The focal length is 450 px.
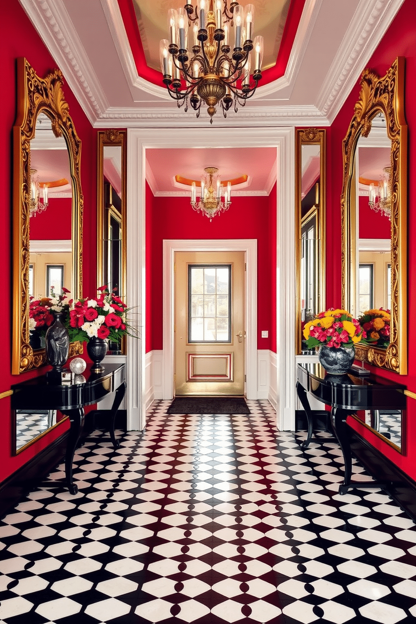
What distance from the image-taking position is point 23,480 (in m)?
3.31

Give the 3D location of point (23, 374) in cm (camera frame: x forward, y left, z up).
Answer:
(332, 136, -46)

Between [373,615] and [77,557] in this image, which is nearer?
[373,615]

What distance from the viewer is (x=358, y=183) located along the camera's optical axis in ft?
14.0

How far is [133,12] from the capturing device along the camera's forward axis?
392cm

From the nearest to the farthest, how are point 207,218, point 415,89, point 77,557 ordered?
point 77,557
point 415,89
point 207,218

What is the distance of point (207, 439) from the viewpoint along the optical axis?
515cm

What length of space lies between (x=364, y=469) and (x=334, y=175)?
3.33 metres

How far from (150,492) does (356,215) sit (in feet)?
10.3

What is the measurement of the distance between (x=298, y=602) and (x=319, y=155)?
4.73m

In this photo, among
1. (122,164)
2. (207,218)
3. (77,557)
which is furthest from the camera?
(207,218)

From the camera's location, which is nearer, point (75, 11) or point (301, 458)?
point (75, 11)

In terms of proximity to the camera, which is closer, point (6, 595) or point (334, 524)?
point (6, 595)

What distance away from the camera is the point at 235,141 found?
5516mm

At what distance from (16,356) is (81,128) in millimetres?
2995

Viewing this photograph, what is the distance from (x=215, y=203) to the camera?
6797mm

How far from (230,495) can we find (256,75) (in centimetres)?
309

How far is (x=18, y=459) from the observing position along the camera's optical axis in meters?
3.27

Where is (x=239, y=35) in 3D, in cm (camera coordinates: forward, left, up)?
(292, -20, 180)

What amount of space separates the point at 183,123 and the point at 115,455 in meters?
3.91

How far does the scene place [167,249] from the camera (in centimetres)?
767

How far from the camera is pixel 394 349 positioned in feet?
10.8

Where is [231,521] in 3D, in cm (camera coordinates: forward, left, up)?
(305, -16, -142)
